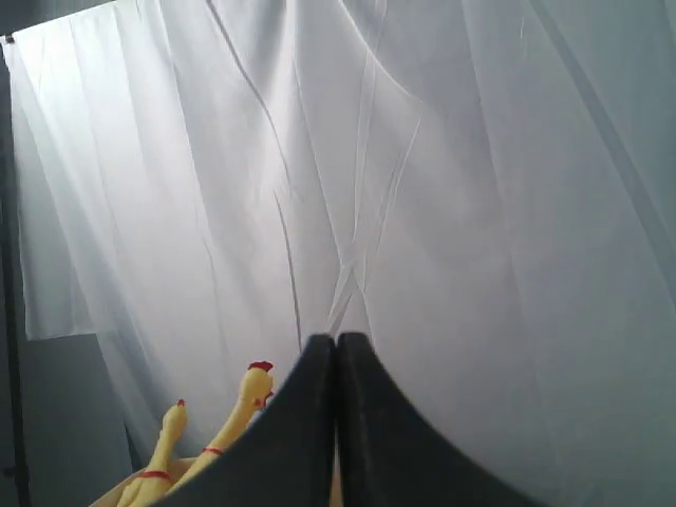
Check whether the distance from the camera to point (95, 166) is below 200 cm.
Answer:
yes
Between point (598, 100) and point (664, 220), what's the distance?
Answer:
18.6 cm
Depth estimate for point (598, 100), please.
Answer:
72.6 cm
